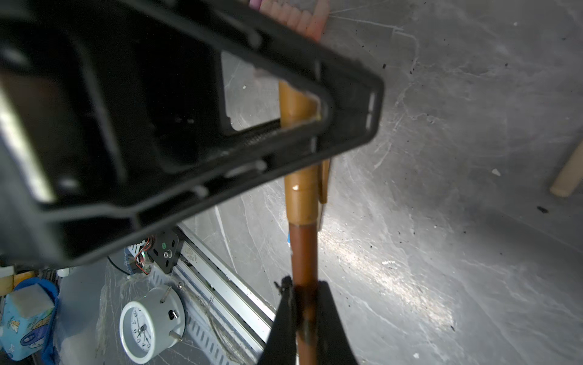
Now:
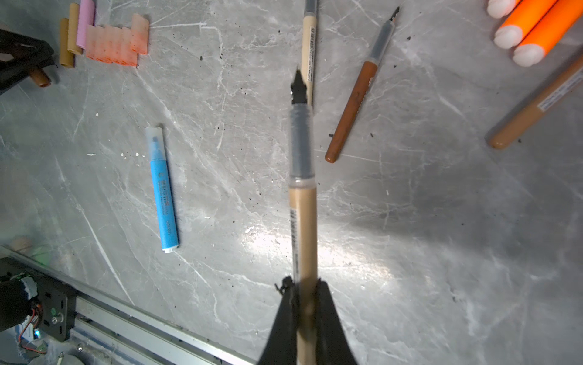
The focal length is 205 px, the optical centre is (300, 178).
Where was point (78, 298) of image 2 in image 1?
[185, 243]
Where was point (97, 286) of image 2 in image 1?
[205, 240]
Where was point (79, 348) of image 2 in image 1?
[180, 286]
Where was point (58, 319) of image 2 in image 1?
[168, 255]
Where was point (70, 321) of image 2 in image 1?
[175, 259]
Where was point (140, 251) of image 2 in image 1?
[255, 229]
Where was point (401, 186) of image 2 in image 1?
out of view
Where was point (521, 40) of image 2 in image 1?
out of view
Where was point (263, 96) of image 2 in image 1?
[456, 132]
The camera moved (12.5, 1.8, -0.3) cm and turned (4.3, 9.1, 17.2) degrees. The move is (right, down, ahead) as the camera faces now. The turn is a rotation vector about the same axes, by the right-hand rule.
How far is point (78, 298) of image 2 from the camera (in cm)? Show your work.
In image 1: (185, 243)
Lens distortion: small, but non-square pixels can throw off triangulation
Depth ≈ 29.3 cm
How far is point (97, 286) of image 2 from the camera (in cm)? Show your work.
In image 1: (205, 240)
Lens distortion: small, but non-square pixels can throw off triangulation
Depth ≈ 28.2 cm
